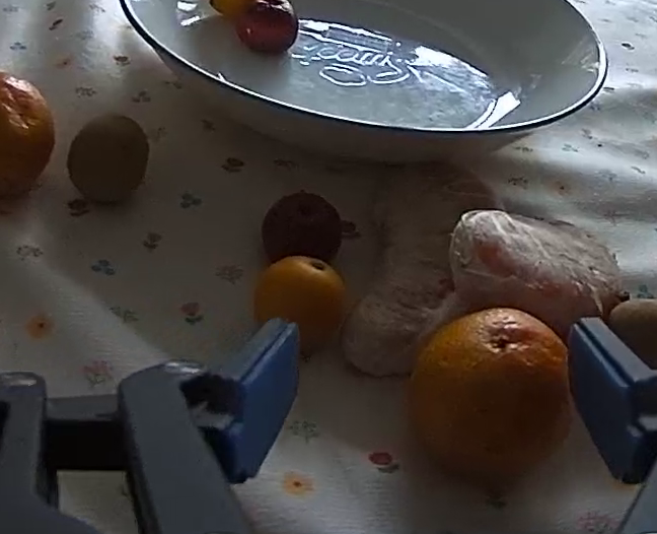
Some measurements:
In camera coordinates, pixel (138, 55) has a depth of 29.7 centimetres.
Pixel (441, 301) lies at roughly 20.7 centimetres from the camera.
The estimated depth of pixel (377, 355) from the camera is 20.0 centimetres.
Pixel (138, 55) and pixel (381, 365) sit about 17.5 centimetres from each other.
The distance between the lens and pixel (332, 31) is 33.4 centimetres.
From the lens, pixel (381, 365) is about 20.1 centimetres away.
